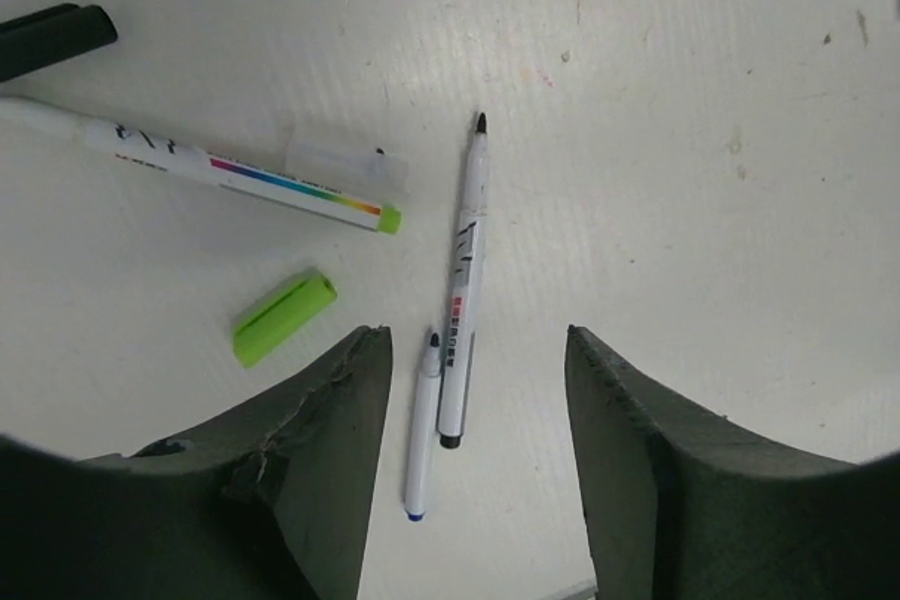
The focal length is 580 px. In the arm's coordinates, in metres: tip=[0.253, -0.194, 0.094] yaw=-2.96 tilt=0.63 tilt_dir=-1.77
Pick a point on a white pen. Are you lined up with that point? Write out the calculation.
White pen: pixel (470, 239)
Spot straight below the gripper: (425, 257)
Error right in the image ≈ 0.016 m
Error up in the image ≈ 0.007 m
Image right, in the arm's axes = (cos(yaw), sin(yaw)) = (cos(-2.96), sin(-2.96)) = (-0.984, -0.181)
Image up, in the arm's axes = (-sin(yaw), cos(yaw)) = (0.181, -0.984)
Move = error right × image right + error up × image up = 0.016 × (-0.984, -0.181) + 0.007 × (0.181, -0.984) = (-0.014, -0.010) m
New position = tip + move = (0.253, -0.194) + (-0.014, -0.010) = (0.239, -0.204) m
Distance to move = √((-0.014)² + (-0.010)²) = 0.017 m
Lined up (within 0.02 m)? 0.017 < 0.02, so yes
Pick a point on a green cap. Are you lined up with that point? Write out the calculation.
Green cap: pixel (278, 317)
Spot straight below the gripper: (425, 257)
Error right in the image ≈ -0.055 m
Error up in the image ≈ -0.016 m
Image right, in the arm's axes = (cos(yaw), sin(yaw)) = (cos(-2.96), sin(-2.96)) = (-0.984, -0.181)
Image up, in the arm's axes = (-sin(yaw), cos(yaw)) = (0.181, -0.984)
Move = error right × image right + error up × image up = -0.055 × (-0.984, -0.181) + (-0.016) × (0.181, -0.984) = (0.051, 0.026) m
New position = tip + move = (0.253, -0.194) + (0.051, 0.026) = (0.304, -0.168) m
Distance to move = √(0.051² + 0.026²) = 0.057 m
Lined up (within 0.02 m)? 0.057 ≥ 0.02, so no
